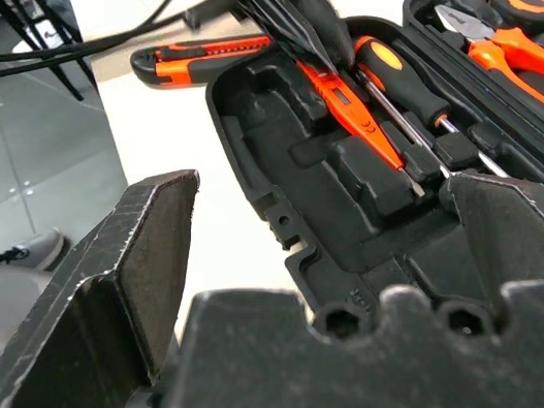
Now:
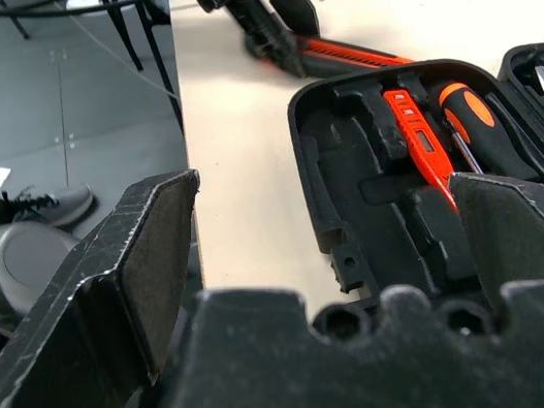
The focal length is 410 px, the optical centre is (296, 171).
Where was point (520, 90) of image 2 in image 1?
[422, 30]
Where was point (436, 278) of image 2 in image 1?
[371, 219]
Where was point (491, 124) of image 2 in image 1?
[400, 67]
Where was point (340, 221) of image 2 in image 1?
[270, 186]
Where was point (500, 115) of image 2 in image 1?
[407, 57]
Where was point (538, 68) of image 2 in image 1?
[437, 8]
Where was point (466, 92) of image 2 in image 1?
[372, 43]
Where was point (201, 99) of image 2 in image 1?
[124, 106]
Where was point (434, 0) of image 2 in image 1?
out of view
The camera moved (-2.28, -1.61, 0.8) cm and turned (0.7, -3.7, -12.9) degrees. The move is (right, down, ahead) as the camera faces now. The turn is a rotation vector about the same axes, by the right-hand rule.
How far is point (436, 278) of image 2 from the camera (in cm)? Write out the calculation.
Match in image 1: (371, 219)
Lens distortion: small
With the camera's turn undone = (371, 219) rotated by (-0.7, 3.7, 12.9) degrees = (385, 243)
Parallax in x = 385 - 436 = -51 px
Pixels from centre = 385 - 296 = 89 px
Depth = (focal length * move right - pixels from centre * move ahead) / parallax = (410 * (-2.28) - 89 * 0.8) / (-51) = (-934.8 - 71.2) / (-51) = -1006 / (-51) = 19.7 cm
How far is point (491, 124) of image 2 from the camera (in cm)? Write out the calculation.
Match in image 1: (400, 67)
Lens distortion: small
With the camera's turn undone = (400, 67) rotated by (-0.7, 3.7, 12.9) degrees = (449, 99)
Parallax in x = 449 - 491 = -42 px
Pixels from centre = 449 - 296 = 153 px
Depth = (focal length * move right - pixels from centre * move ahead) / parallax = (410 * (-2.28) - 153 * 0.8) / (-42) = (-934.8 - 122.4) / (-42) = -1057.2 / (-42) = 25.2 cm
